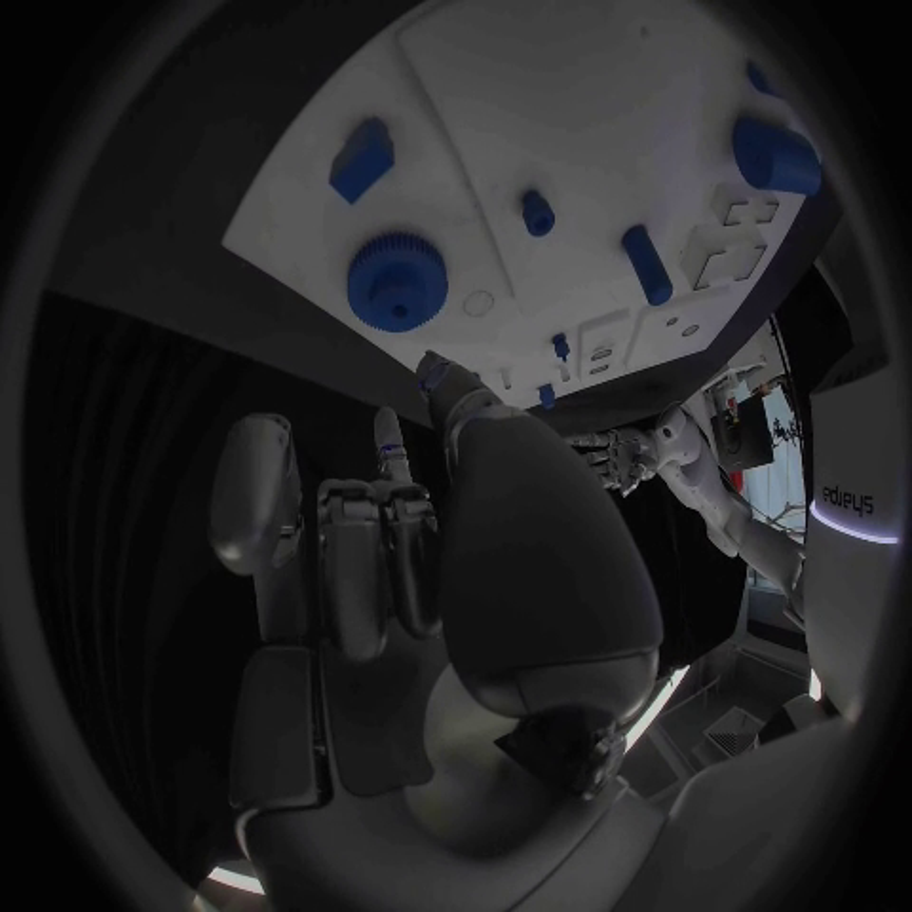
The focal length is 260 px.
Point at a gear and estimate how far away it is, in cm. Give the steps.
Pixel: (396, 280)
Edge pixels: (397, 232), (397, 331)
Span in the image = 331 − 232 = 99 px
Actual span ≈ 5.1 cm
Depth = focal length × actual span ÷ span in the image = 260 × 5.1 ÷ 99 = 13.4 cm
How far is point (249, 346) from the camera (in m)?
0.161
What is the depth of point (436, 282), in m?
0.138
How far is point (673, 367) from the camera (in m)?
0.322
